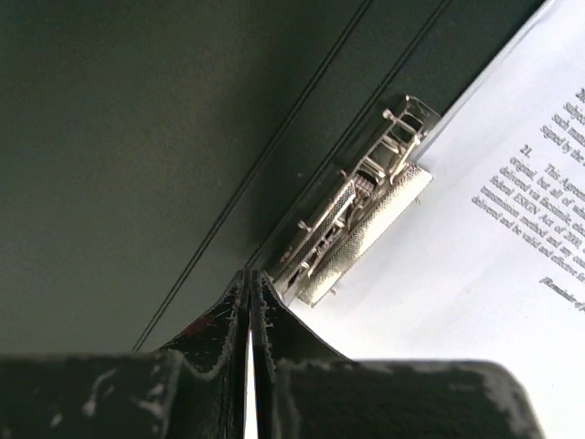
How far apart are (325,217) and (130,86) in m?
0.082

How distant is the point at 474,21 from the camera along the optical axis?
122 mm

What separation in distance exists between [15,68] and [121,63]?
3.7cm

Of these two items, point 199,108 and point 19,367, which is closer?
point 19,367

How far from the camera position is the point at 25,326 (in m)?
0.173

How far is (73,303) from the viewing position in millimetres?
168

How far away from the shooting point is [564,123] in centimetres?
13.6

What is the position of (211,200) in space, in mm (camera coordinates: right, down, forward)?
(-30, -7, 147)

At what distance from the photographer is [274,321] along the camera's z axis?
94 millimetres

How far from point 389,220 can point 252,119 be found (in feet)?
0.201

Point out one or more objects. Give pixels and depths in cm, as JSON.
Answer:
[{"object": "metal clip", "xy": [358, 219], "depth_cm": 14.9}]

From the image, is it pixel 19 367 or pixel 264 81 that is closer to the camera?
pixel 19 367

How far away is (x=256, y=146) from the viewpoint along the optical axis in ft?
0.453

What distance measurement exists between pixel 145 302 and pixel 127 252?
0.083 feet

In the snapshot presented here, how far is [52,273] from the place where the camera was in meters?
0.160

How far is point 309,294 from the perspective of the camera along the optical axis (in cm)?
16.3

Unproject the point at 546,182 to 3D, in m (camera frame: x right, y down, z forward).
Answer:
(0.089, -0.013, 0.145)
